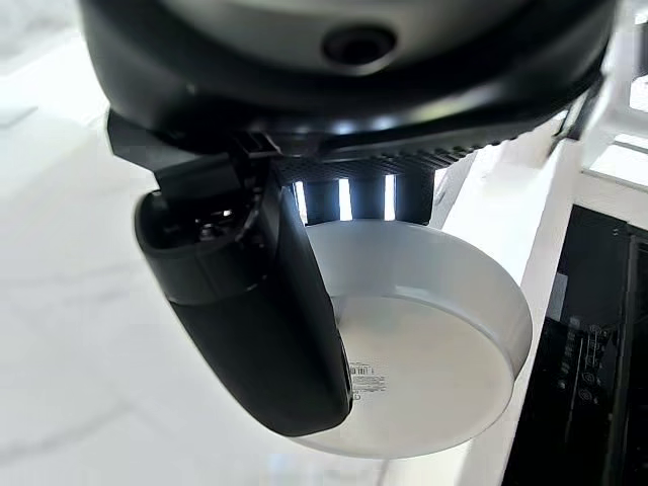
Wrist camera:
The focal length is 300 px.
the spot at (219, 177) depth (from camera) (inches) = 2.3
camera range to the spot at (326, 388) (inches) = 3.1
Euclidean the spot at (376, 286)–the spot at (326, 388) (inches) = 2.1
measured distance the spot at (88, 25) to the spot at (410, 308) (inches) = 4.6
